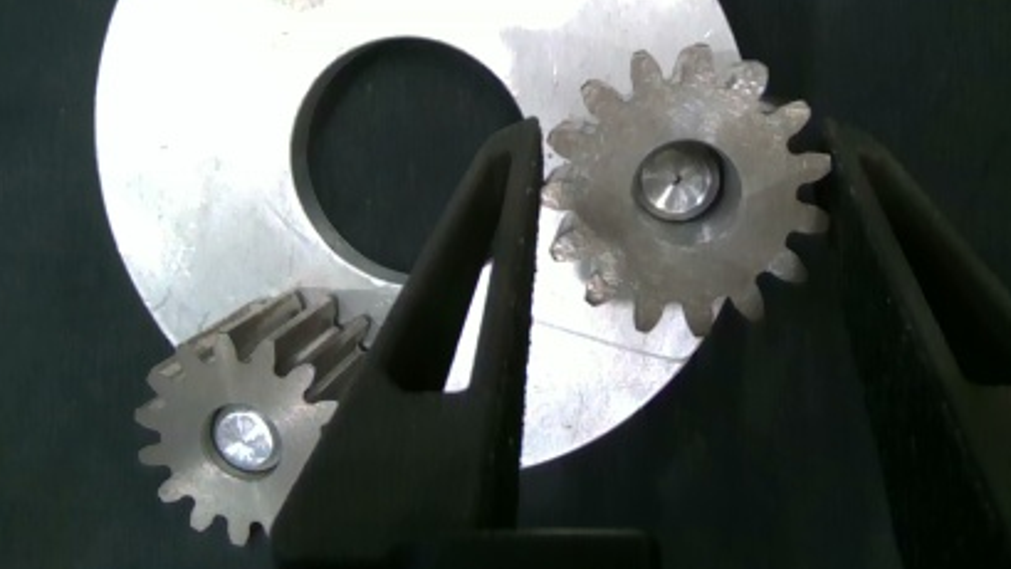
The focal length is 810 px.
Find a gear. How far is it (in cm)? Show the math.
Pixel: (678, 179)
Edge pixels: (681, 307), (692, 45)
Apparent size = √((692 - 681)² + (307 - 45)²) = 262 px
Actual size ≈ 3.7 cm
Distance from the camera = focal length · actual size / apparent size = 810 · 3.7 / 262 = 11.4 cm
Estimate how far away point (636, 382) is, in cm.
16.6
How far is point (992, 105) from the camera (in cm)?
15.6
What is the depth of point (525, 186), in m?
0.103
